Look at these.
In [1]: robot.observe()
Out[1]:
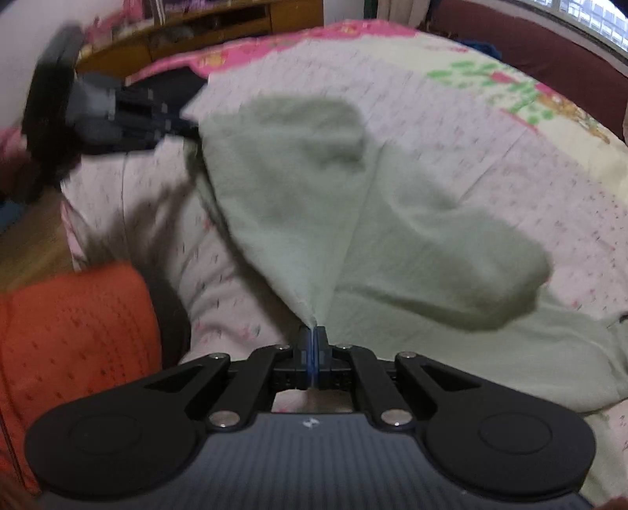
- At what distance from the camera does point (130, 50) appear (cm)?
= 85.5
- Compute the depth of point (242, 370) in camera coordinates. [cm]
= 7.8
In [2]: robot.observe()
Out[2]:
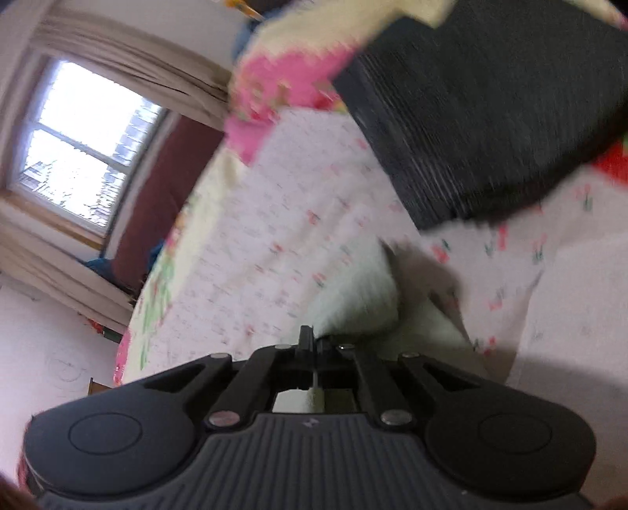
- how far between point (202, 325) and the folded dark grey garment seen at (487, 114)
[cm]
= 48.4
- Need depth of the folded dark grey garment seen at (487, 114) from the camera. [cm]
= 13.5
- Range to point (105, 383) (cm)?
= 185.8
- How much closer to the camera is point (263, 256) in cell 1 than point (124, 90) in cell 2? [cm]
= 150.9
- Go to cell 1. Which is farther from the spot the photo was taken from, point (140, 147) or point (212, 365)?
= point (140, 147)
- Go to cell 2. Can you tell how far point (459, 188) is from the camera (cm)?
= 13.1
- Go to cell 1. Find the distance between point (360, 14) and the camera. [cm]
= 174.2
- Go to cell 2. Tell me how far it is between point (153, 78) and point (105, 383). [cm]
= 237.3
